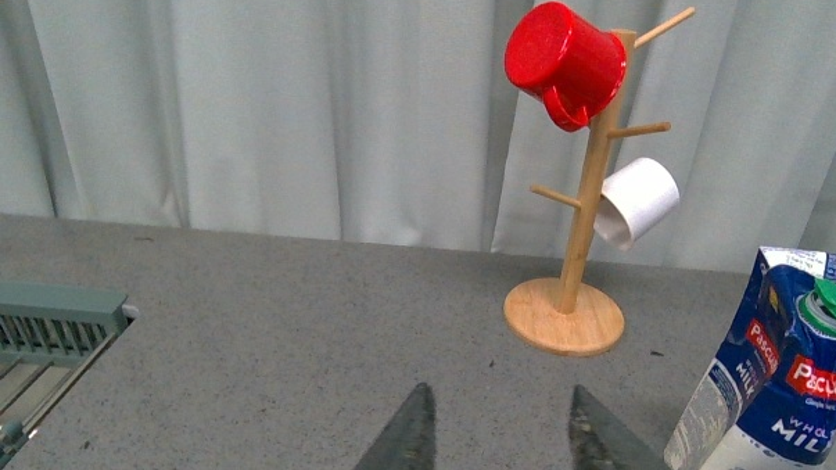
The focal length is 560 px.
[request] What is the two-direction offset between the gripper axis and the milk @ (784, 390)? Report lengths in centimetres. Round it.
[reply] right 18 cm; down 13 cm
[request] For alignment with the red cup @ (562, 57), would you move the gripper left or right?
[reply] right
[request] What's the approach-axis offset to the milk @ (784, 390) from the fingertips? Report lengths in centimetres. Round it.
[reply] approximately 16 cm
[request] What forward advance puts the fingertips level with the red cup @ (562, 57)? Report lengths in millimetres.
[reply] approximately 353 mm
